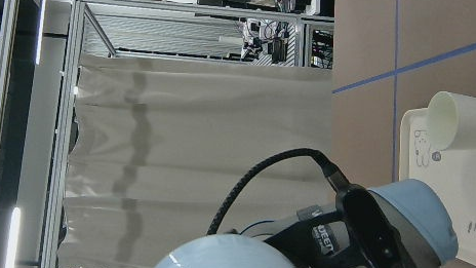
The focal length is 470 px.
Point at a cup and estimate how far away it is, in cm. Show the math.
Location: (463, 121)
Endpoints: (470, 97), (470, 148)
Span in the image = 148 - 97 = 51 px
True span ≈ 6.5 cm
Depth = focal length * true span / span in the image = 470 * 6.5 / 51 = 59.9 cm
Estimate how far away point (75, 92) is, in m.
1.91
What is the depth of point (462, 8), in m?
0.74
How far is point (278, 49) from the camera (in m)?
2.25
